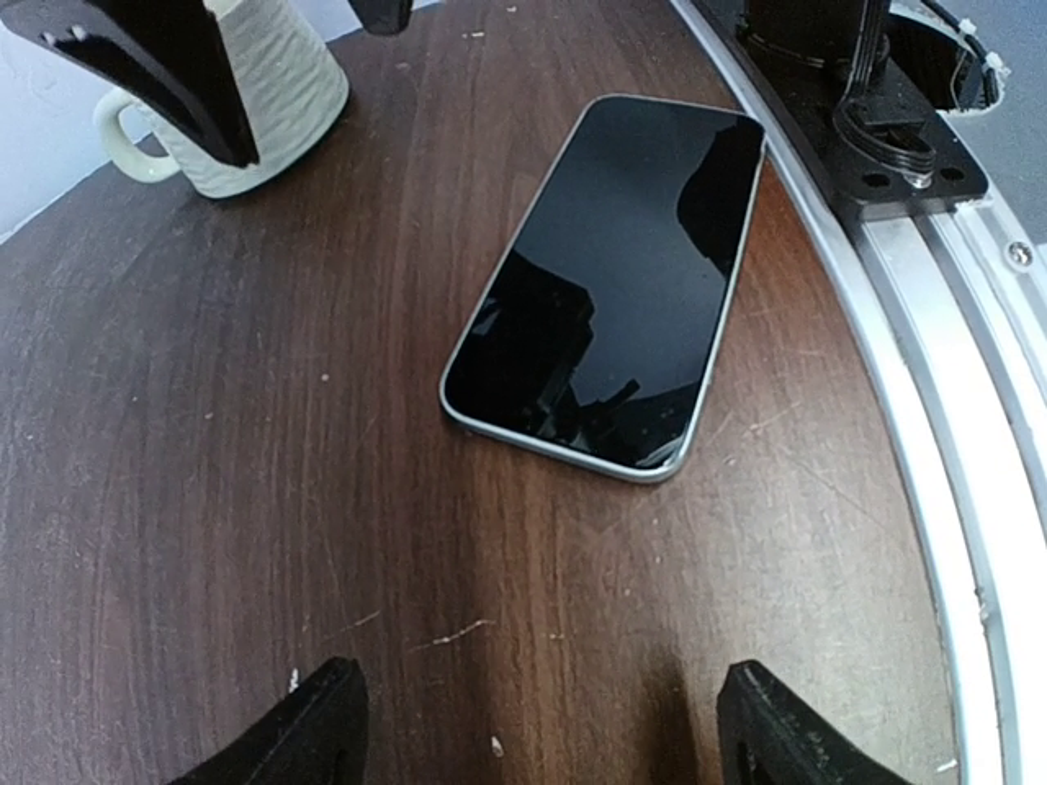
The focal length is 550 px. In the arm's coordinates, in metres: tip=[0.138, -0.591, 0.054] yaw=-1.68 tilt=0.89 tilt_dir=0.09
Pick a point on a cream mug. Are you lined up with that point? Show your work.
Cream mug: at (292, 85)
Where the gripper would land if lowered straight down: (578, 684)
Offset right in the picture ≈ -0.117 m
Offset up in the picture ≈ 0.228 m
Picture right, in the arm's axes = (cos(yaw), sin(yaw)) = (cos(-1.68), sin(-1.68)) = (-0.109, -0.994)
Picture up, in the arm's axes = (-sin(yaw), cos(yaw)) = (0.994, -0.109)
Move = offset right × picture right + offset up × picture up = -0.117 × (-0.109, -0.994) + 0.228 × (0.994, -0.109) = (0.239, 0.091) m
New position = tip + move = (0.138, -0.591) + (0.239, 0.091) = (0.377, -0.500) m
Distance to move = √(0.239² + 0.091²) = 0.256 m
Lined up (within 0.02 m)? 0.256 ≥ 0.02, so no
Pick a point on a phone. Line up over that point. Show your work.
Phone: at (583, 355)
Where the gripper would land if lowered straight down: (578, 684)
Offset right in the picture ≈ 0.003 m
Offset up in the picture ≈ 0.088 m
Picture right, in the arm's axes = (cos(yaw), sin(yaw)) = (cos(-1.68), sin(-1.68)) = (-0.109, -0.994)
Picture up, in the arm's axes = (-sin(yaw), cos(yaw)) = (0.994, -0.109)
Move = offset right × picture right + offset up × picture up = 0.003 × (-0.109, -0.994) + 0.088 × (0.994, -0.109) = (0.087, -0.013) m
New position = tip + move = (0.138, -0.591) + (0.087, -0.013) = (0.225, -0.604) m
Distance to move = √(0.087² + (-0.013)²) = 0.088 m
Lined up before moving (within 0.02 m)? 0.088 ≥ 0.02, so no
